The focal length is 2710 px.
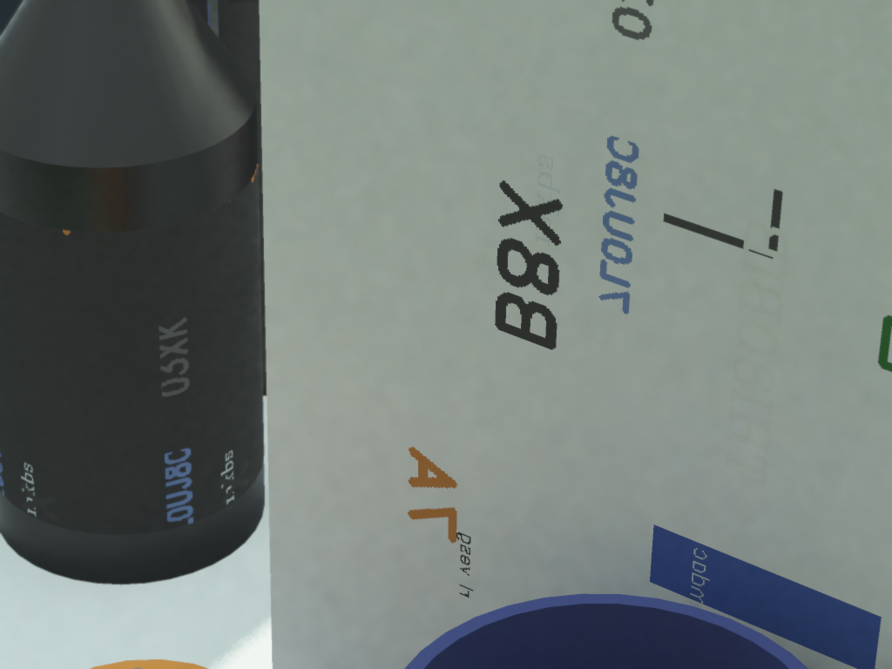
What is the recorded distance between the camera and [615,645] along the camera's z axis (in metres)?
0.502

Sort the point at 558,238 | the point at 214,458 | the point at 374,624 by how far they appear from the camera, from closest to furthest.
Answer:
1. the point at 558,238
2. the point at 374,624
3. the point at 214,458

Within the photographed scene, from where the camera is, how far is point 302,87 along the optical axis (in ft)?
1.717

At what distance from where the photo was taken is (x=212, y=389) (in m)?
0.641

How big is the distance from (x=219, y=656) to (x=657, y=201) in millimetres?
203

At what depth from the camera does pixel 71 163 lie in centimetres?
59.9

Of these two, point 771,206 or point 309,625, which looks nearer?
point 771,206

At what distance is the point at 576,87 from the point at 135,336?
0.174m

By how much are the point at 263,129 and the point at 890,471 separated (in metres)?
0.143

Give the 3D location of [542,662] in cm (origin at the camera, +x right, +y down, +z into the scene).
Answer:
(1.8, 6.1, 50.1)

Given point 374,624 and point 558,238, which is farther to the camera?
point 374,624

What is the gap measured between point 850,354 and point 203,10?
1.413 ft

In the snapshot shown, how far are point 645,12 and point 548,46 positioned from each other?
2.3 cm

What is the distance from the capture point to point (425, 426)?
21.40 inches

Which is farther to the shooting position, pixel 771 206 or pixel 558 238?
pixel 558 238

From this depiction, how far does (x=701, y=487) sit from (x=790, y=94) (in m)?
0.086

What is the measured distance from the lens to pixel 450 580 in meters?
0.559

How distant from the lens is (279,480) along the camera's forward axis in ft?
1.892

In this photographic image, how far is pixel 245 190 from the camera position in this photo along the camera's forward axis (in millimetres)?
627

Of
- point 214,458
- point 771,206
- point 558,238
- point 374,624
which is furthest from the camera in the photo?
point 214,458

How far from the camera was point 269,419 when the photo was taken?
1.871 feet

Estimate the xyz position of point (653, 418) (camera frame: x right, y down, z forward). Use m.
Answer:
(0.039, 0.016, 0.507)

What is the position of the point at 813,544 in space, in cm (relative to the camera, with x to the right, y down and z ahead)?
(6.7, 3.9, 49.7)
